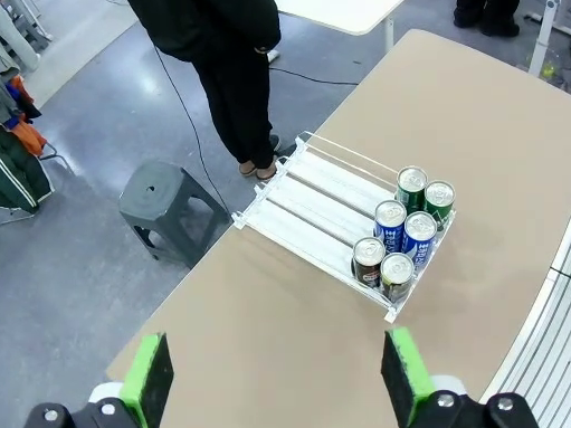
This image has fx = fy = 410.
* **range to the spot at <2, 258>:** 82.2 in
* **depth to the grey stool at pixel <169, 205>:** 58.9 in
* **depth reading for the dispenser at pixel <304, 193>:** 33.1 in
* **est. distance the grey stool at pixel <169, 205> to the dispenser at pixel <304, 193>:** 32.1 in
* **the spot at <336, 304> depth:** 28.3 in
